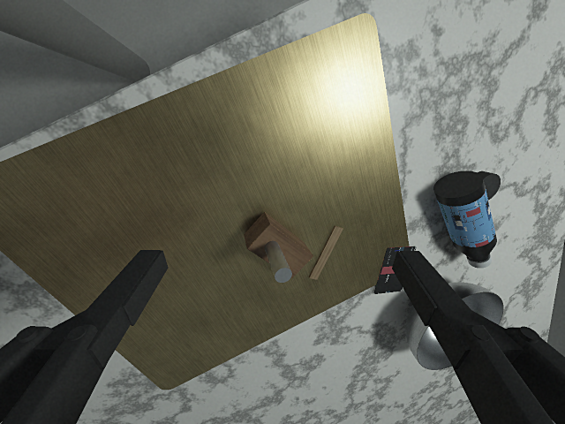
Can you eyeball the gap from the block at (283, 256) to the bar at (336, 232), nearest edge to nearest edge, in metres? 0.03
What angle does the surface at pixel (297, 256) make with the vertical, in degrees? 90
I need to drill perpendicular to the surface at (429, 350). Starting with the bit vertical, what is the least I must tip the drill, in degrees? 62
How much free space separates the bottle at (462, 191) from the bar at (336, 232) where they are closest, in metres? 0.13
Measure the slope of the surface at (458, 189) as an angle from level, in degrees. 90
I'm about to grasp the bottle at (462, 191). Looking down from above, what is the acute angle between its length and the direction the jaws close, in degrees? 55
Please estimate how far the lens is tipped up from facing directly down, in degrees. 27
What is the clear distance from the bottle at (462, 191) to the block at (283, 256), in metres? 0.19
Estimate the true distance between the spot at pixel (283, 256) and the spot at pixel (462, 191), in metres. 0.24
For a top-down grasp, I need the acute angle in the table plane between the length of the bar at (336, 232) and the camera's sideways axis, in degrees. 67
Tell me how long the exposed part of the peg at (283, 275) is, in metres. 0.05
